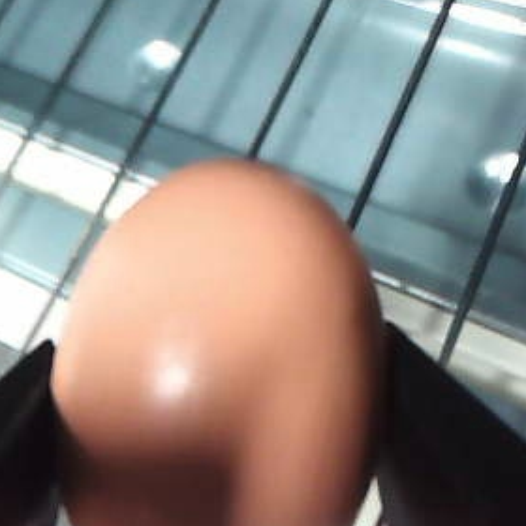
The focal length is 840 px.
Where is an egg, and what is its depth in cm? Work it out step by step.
Position in the image: (218, 365)
Opposite edges: (51, 384), (380, 384)
Apparent size = 380 - 51 = 329 px
Real size ~ 3.9 cm
Depth = focal length * real size / apparent size = 840 * 3.9 / 329 = 10.0 cm
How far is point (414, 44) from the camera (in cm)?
22.8
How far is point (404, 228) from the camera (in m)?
0.21
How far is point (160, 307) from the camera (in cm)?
9.7
